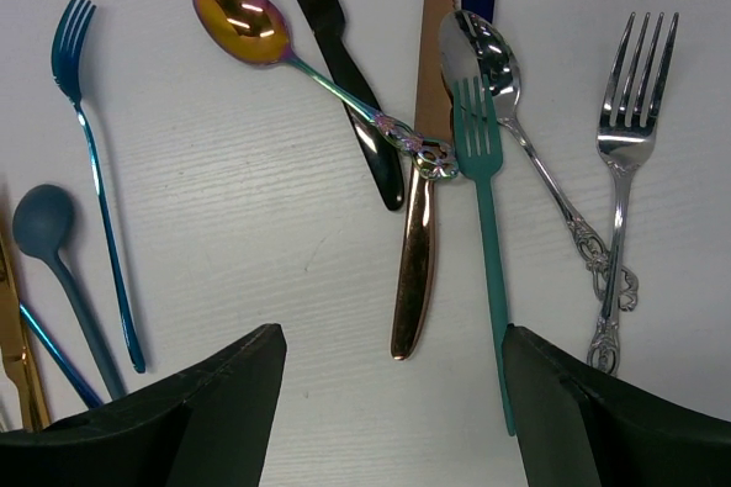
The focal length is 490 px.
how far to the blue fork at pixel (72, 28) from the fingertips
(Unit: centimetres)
About 26.1 cm.

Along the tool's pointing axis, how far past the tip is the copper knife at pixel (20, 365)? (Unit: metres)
Something like 0.061 m.

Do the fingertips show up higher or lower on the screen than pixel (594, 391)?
In the image, the fingertips appear higher than pixel (594, 391).

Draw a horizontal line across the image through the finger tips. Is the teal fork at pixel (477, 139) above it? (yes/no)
Yes.

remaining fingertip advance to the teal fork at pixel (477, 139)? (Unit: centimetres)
The teal fork at pixel (477, 139) is 12.2 cm ahead.

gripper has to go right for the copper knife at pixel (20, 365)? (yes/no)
no

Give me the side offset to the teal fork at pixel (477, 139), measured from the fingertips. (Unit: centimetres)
About 4.2 cm right.

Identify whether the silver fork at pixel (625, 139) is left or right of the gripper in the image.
Right, as far as I can tell.

